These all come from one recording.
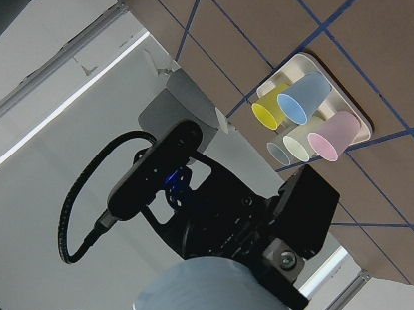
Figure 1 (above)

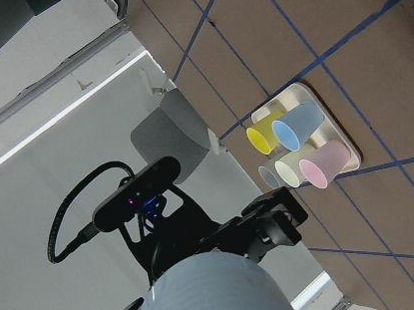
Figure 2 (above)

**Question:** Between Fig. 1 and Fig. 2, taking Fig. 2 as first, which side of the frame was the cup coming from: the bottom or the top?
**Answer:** the bottom

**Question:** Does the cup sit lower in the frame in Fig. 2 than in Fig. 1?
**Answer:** yes

